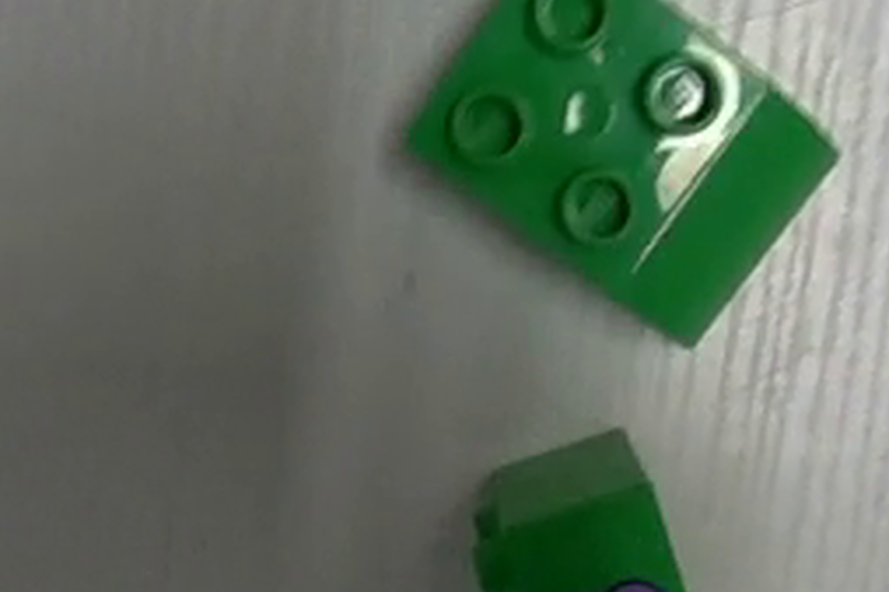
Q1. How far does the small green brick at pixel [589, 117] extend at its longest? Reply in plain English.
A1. 1.8 inches end to end.

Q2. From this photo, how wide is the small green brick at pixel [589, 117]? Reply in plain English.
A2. About 1.2 inches across.

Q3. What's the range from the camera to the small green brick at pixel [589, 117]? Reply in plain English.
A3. Roughly 6.3 inches from the viewpoint.

